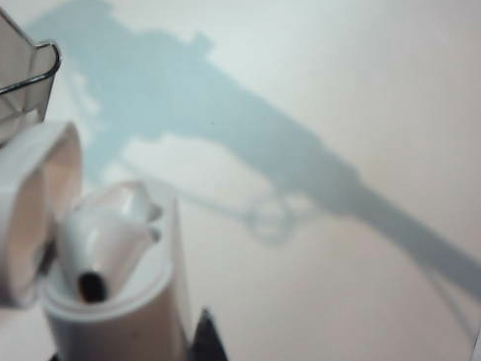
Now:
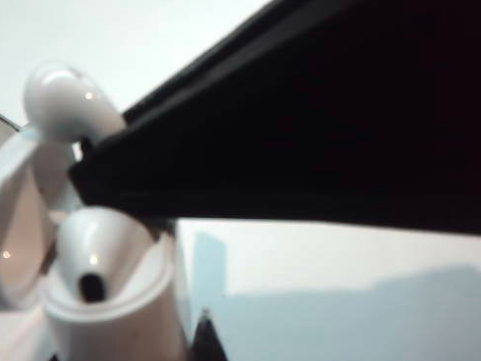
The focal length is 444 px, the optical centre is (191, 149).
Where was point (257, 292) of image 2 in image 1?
[210, 264]
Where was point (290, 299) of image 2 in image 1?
[238, 278]
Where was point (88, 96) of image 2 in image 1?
moved
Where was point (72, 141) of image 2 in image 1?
moved
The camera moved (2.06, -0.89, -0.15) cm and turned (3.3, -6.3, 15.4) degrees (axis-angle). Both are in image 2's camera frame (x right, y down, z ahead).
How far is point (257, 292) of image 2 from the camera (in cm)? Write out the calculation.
In image 1: (210, 264)
Lens distortion: small
Without the rotation = (210, 264) rotated by (-3.3, 6.3, -15.4) degrees = (294, 277)
Shift in x = 294 - 257 = 37 px
Pixels from centre = 294 - 191 = 103 px
Depth = (focal length · move right - pixels from centre · move ahead) / shift = (444 · 2.06 - 103 · (-0.15)) / 37 = (914.64 - (-15.45)) / 37 = 930.09 / 37 = 25.1 cm
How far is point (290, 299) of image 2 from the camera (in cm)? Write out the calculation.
In image 1: (238, 278)
Lens distortion: small
Without the rotation = (238, 278) rotated by (-3.3, 6.3, -15.4) degrees = (327, 285)
Shift in x = 327 - 290 = 37 px
Pixels from centre = 327 - 191 = 136 px
Depth = (focal length · move right - pixels from centre · move ahead) / shift = (444 · 2.06 - 136 · (-0.15)) / 37 = (914.64 - (-20.4)) / 37 = 935.04 / 37 = 25.3 cm
